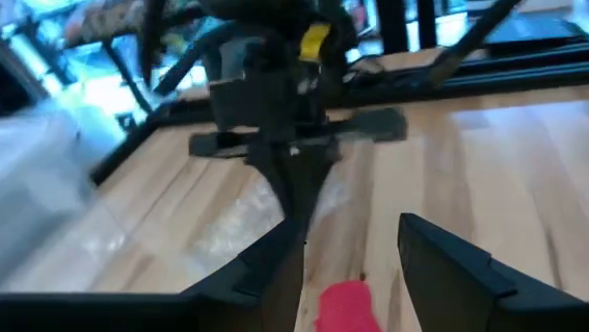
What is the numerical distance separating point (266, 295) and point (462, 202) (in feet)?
1.001

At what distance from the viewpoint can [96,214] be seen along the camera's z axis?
0.402m

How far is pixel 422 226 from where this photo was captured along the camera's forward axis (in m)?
0.090

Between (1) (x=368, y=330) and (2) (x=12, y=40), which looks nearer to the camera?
(1) (x=368, y=330)

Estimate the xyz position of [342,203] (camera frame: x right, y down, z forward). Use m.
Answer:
(0.053, 0.041, 0.365)

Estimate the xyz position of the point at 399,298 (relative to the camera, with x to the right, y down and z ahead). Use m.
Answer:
(0.085, 0.107, 0.265)

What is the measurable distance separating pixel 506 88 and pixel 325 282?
1.145 feet

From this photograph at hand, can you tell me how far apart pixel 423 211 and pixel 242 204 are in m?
0.211

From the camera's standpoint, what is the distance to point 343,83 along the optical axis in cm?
51.9

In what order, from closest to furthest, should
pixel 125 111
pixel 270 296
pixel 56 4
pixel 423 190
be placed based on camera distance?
pixel 270 296 < pixel 423 190 < pixel 125 111 < pixel 56 4

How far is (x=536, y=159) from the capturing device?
1.077 feet

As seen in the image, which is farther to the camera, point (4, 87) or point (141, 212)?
point (4, 87)

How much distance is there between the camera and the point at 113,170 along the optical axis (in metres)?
0.582

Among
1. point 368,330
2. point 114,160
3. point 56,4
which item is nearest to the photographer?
point 368,330

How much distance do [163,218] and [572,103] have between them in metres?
0.518

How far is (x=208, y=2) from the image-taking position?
0.693ft

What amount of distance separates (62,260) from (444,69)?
54.1 centimetres

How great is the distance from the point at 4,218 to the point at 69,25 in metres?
2.306

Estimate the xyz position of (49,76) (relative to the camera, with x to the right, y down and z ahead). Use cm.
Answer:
(-283.9, -103.5, 404.4)

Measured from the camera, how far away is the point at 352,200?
1.195ft

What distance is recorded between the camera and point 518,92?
16.62 inches

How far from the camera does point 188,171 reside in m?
0.511
